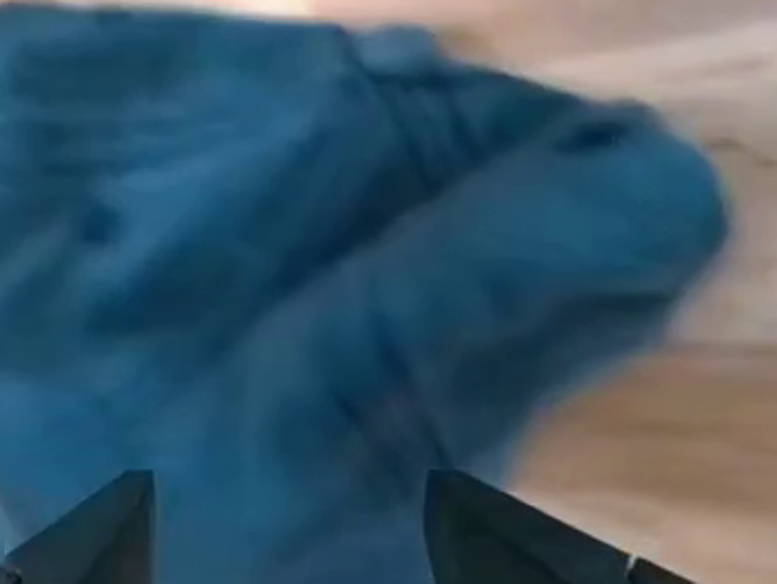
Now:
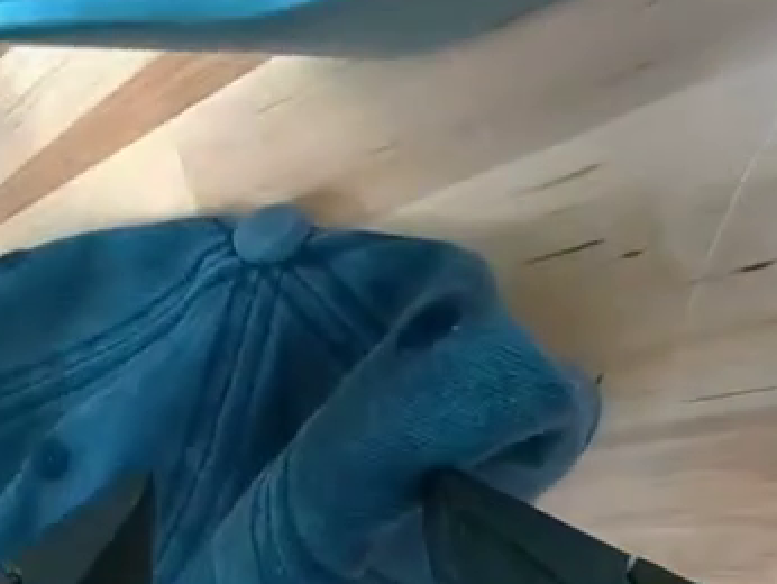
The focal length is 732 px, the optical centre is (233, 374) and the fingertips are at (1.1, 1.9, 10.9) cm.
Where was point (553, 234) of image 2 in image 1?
[691, 123]
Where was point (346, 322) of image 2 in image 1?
[452, 159]
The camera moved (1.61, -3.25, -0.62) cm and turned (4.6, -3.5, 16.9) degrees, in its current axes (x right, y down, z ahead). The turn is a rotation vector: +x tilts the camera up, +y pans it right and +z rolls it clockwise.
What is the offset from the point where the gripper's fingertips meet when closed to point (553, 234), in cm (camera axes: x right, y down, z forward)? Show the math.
Same point in image 1: (691, 123)
Lens distortion: small
Corrected for the turn = (691, 123) rotated by (-4.6, 3.5, -16.9) degrees = (653, 50)
Parallax in y = 50 - 234 = -184 px
Pixels from centre = 50 - 374 = -324 px
Depth = (focal length × move down - pixels from centre × move ahead) / parallax = (732 × (-3.25) - (-324) × (-0.62)) / (-184) = (-2379 - 200.88) / (-184) = -2579.88 / (-184) = 14.0 cm
Right of the camera = (x - centre x) × depth / focal length = (553 - 233) × 14.0 / 732 = 6.1 cm
Down from the camera = (y - centre y) × depth / focal length = (234 - 374) × 14.0 / 732 = -2.7 cm
From the fingertips = (right, down, depth) - fingertips = (6.1, -2.7, 14.0) - (1.1, 1.9, 10.9) = (5.0, -4.6, 3.1) cm
Would the fingertips close on that exact spot? no
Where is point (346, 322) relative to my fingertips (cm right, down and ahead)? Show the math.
Same point in image 1: (452, 159)
Lens distortion: small
Corrected for the turn = (452, 159) rotated by (-4.6, 3.5, -16.9) degrees = (432, 158)
Parallax in y = 158 - 322 = -164 px
Pixels from centre = 158 - 374 = -216 px
Depth = (focal length × move down - pixels from centre × move ahead) / parallax = (732 × (-3.25) - (-216) × (-0.62)) / (-164) = (-2379 - 133.92) / (-164) = -2512.92 / (-164) = 15.3 cm
Right of the camera = (x - centre x) × depth / focal length = (346 - 233) × 15.3 / 732 = 2.4 cm
Down from the camera = (y - centre y) × depth / focal length = (322 - 374) × 15.3 / 732 = -1.1 cm
From the fingertips = (right, down, depth) - fingertips = (2.4, -1.1, 15.3) - (1.1, 1.9, 10.9) = (1.3, -3.0, 4.4) cm
Would the fingertips close on that exact spot? no
